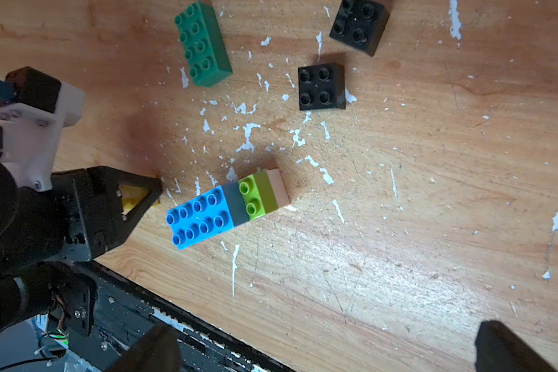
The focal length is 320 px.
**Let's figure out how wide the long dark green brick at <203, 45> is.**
0.04 m.

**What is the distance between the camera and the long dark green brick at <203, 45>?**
0.28 m.

